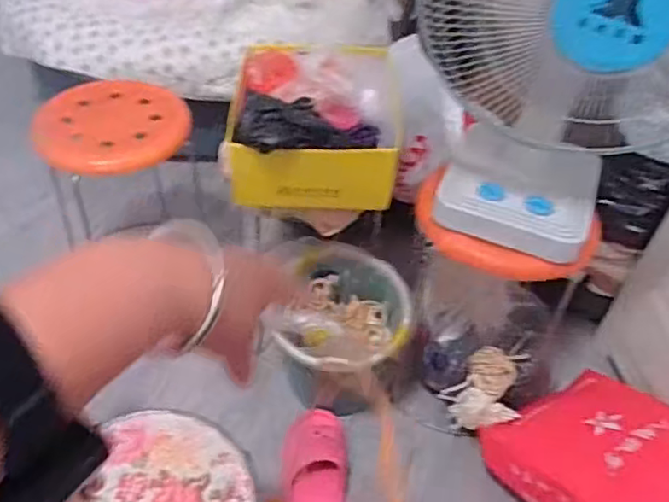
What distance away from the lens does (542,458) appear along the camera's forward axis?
99.8 cm

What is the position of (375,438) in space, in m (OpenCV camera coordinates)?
(0.077, 0.359, 1.180)

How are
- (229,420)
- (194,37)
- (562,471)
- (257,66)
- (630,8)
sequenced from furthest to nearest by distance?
(194,37), (229,420), (257,66), (562,471), (630,8)

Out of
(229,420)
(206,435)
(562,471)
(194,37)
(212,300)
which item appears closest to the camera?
(212,300)

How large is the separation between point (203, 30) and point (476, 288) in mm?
924

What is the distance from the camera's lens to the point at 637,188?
1178 millimetres

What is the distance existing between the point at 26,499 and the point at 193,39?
1455 millimetres

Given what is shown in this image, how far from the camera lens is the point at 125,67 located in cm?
155.1

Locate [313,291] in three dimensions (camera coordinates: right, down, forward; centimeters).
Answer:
(-3.9, 7.4, 112.4)

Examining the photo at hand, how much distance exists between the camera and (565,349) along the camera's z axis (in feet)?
4.56

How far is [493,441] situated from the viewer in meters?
1.06

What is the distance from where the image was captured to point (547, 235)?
0.94m

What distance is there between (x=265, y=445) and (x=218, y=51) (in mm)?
969

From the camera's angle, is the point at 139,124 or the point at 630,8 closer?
the point at 630,8

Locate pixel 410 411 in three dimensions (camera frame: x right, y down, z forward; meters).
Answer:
(0.144, 0.307, 1.186)

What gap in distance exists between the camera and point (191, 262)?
27.5 cm

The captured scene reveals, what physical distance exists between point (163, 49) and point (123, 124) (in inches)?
19.19

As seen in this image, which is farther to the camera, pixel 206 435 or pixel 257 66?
pixel 257 66

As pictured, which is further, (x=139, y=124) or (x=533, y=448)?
(x=139, y=124)

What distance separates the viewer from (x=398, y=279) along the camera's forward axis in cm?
108.3

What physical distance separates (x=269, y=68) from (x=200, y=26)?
0.55 meters

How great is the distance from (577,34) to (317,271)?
579 millimetres

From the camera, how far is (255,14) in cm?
173.6
